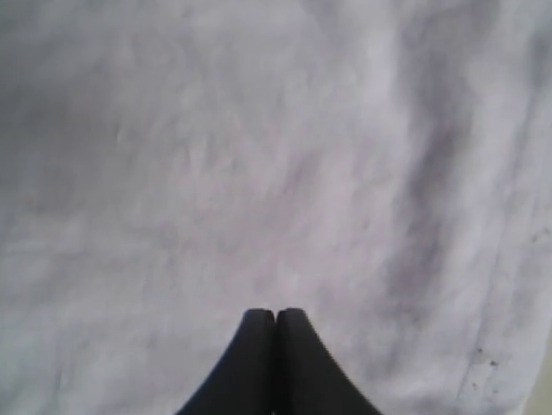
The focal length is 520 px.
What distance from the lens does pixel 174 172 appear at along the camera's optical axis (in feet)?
0.626

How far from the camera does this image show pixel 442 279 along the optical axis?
0.584 ft

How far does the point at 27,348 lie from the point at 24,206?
5.9cm

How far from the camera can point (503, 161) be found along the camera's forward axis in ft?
0.555

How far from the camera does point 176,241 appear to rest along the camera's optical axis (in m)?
0.195

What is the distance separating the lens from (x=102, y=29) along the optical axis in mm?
188

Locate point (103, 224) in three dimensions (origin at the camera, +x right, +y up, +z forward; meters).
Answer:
(-0.066, -0.006, 0.200)

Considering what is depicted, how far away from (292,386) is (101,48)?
0.151 m

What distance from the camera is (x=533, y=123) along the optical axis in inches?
6.56

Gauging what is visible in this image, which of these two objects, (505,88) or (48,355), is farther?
(48,355)

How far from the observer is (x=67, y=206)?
0.203 metres

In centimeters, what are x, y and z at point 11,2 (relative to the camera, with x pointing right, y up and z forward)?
(-9.9, 7.6, 19.5)

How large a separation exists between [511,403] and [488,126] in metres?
0.093

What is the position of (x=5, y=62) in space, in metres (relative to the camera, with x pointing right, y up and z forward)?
(-0.103, 0.055, 0.199)

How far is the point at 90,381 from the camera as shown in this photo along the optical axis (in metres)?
0.212

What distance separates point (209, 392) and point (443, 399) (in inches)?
5.08

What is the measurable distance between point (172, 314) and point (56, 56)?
10.5 centimetres

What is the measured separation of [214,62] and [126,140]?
0.145 ft

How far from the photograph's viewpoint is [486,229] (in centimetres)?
17.3
